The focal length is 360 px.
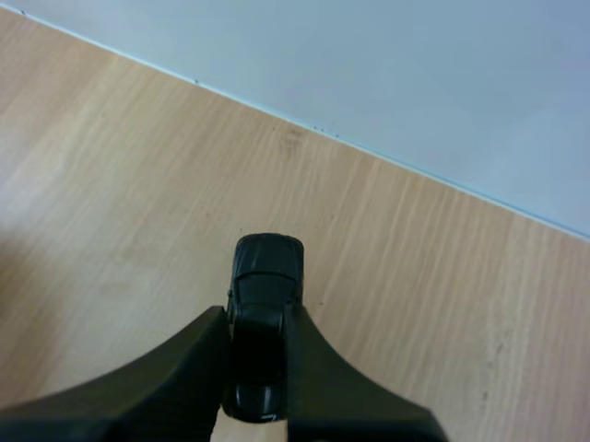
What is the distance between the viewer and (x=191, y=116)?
0.216 meters

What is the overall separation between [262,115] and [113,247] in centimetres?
11.2

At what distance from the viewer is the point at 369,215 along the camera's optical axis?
194 millimetres

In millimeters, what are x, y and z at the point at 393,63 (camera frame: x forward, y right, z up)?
(157, 42, 71)

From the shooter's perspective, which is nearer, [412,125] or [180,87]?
[412,125]

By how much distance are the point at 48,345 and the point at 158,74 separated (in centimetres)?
16.8

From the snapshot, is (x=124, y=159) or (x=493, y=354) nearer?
(x=493, y=354)

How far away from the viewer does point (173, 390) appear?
6.8 cm

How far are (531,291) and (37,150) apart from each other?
11.22 inches

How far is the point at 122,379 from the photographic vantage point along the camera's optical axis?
67 mm

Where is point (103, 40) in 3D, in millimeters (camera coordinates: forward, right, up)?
(230, -126, 120)

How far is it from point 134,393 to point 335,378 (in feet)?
0.118

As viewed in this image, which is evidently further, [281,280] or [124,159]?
[124,159]

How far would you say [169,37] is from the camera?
20.3 cm

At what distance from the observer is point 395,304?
178 mm

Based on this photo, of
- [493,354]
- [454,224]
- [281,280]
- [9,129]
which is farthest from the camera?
[9,129]

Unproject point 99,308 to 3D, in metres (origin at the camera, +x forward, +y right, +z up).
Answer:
(0.178, -0.100, -0.042)

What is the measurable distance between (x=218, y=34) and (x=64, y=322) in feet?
0.546

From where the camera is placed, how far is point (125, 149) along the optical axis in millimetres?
209

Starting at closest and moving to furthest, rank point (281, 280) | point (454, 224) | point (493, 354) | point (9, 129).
point (281, 280) < point (493, 354) < point (454, 224) < point (9, 129)

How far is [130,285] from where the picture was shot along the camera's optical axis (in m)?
0.182

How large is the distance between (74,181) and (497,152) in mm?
224

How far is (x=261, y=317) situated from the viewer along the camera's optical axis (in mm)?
111
